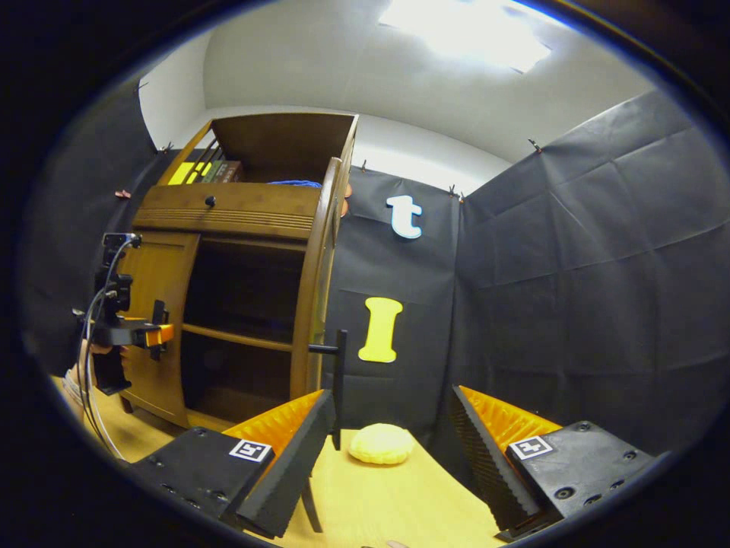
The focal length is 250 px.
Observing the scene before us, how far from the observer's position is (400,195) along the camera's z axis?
123.1 cm

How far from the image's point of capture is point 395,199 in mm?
1201

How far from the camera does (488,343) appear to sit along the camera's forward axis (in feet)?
2.581

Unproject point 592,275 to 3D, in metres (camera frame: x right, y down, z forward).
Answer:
(0.585, 0.000, 0.427)

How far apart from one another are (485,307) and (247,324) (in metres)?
0.875

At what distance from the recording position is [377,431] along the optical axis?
525 millimetres

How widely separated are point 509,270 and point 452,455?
0.936 metres

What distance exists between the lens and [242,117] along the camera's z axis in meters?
0.630

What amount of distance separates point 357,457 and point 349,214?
108.6 centimetres

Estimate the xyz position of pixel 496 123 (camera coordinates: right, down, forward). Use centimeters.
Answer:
(110.9, -153.4, 154.1)

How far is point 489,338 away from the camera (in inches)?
31.25

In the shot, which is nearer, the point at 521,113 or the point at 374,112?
the point at 521,113

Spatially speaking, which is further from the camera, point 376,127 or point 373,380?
point 376,127

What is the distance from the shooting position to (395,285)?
108.6cm

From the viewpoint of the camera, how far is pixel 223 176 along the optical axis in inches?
28.80

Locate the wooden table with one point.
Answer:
(388, 511)

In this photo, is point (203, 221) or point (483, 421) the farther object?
point (203, 221)

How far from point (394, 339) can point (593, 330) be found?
790mm
